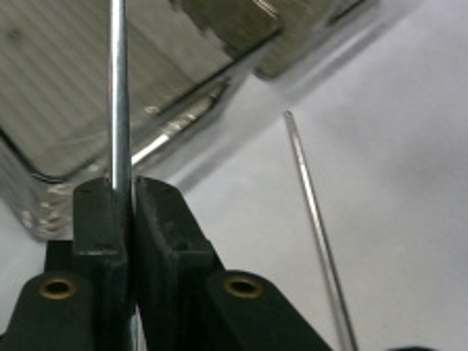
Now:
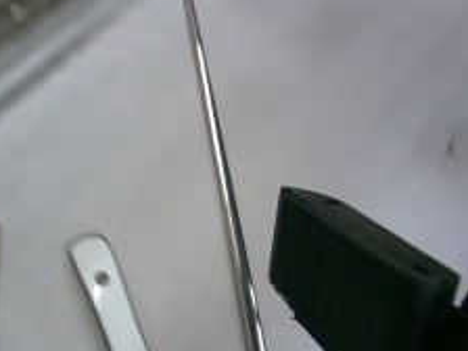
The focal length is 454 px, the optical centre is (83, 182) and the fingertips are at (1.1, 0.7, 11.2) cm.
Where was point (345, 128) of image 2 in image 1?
[440, 253]
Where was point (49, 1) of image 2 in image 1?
[187, 137]
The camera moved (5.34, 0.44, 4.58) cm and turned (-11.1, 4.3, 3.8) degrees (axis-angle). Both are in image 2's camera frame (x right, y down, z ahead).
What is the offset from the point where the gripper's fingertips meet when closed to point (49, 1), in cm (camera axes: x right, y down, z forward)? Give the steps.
In image 1: (187, 137)
Lens distortion: small
Without the rotation = (187, 137) rotated by (11.1, -4.3, -3.8) degrees = (149, 41)
Parallax in x = 149 − 49 = 100 px
Pixels from centre = 149 − 83 = 66 px
Depth = (focal length × move right − pixels from centre × move ahead) / parallax = (454 × 5.34 − 66 × 4.58) / 100 = (2424.36 − 302.28) / 100 = 2122.08 / 100 = 21.2 cm
Right of the camera = (x − centre x) × depth / focal length = (49 − 83) × 21.2 / 454 = -1.6 cm
Down from the camera = (y − centre y) × depth / focal length = (1 − 182) × 21.2 / 454 = -8.5 cm
From the fingertips = (right, down, depth) − fingertips = (-1.6, -8.5, 21.2) − (1.1, 0.7, 11.2) = (-2.7, -9.2, 10.0) cm
Would the fingertips close on that exact spot? no
